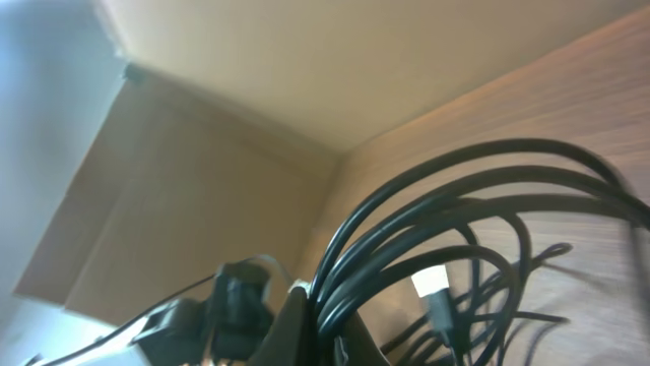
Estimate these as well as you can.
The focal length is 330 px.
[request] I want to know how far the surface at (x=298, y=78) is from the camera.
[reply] 30.7 in
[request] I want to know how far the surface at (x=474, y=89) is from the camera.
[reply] 21.4 in
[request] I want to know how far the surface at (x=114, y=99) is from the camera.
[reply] 40.4 in
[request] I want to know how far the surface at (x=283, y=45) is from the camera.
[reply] 26.3 in
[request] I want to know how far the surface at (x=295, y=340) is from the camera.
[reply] 2.4 in
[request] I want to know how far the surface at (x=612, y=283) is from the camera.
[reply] 9.8 in
